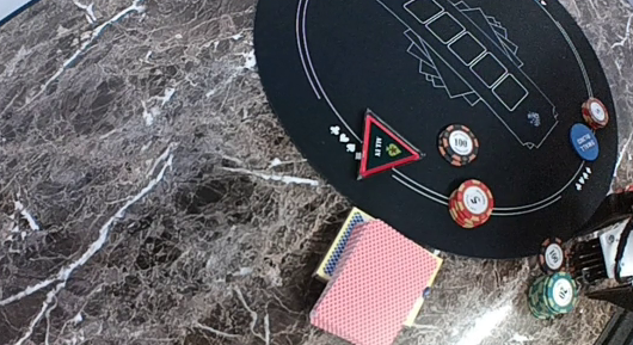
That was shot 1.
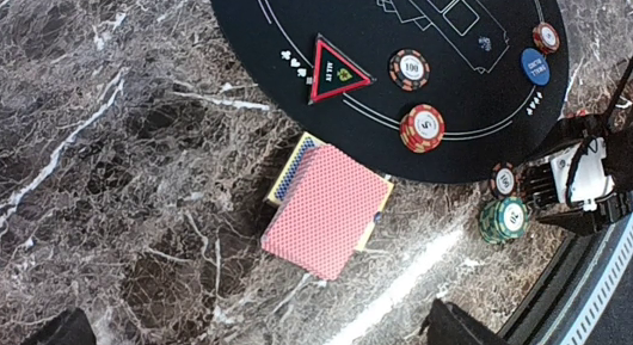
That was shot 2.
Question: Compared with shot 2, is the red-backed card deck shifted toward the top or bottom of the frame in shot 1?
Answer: bottom

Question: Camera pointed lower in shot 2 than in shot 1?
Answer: yes

